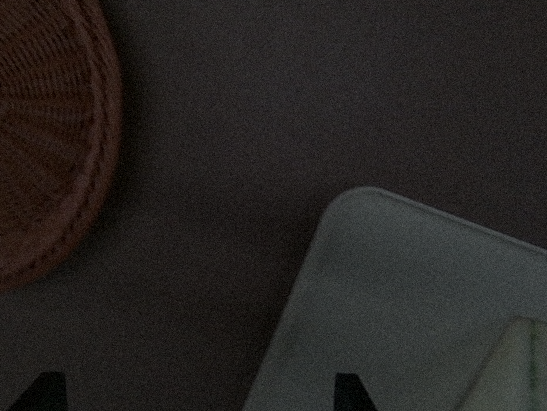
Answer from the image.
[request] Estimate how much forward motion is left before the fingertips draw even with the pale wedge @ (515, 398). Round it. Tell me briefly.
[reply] Something like 0.13m.
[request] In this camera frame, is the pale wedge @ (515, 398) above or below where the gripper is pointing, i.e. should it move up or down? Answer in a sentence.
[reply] Move down in the image.
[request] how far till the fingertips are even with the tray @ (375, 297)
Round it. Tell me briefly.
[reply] 0.19m from the fingertips.
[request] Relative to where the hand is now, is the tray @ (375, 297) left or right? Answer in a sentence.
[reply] That's right.
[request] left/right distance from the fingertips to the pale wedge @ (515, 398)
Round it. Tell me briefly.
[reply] 0.20m right to line up with the pale wedge @ (515, 398).
